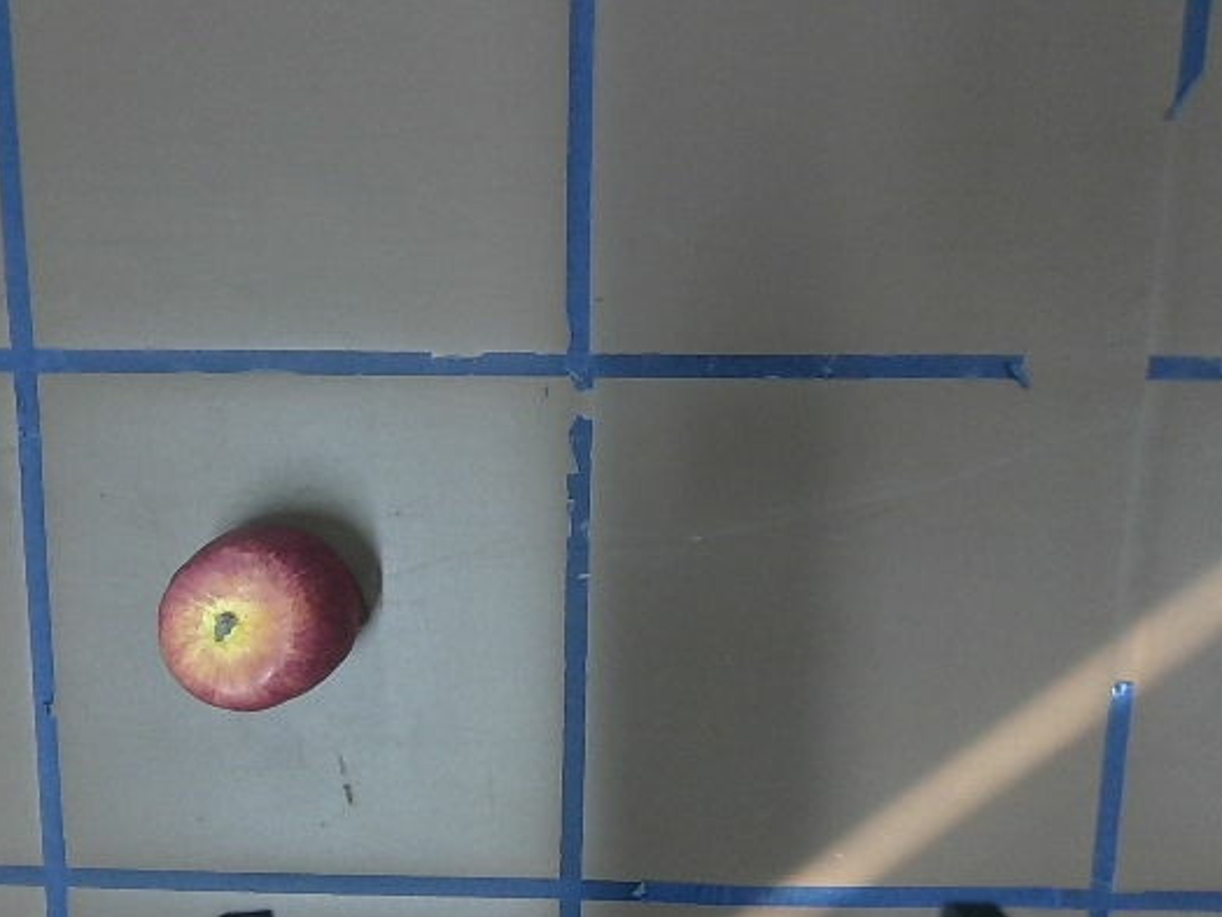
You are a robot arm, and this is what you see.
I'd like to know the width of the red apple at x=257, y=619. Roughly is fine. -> 8 centimeters
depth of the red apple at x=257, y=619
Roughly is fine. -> 42 centimeters
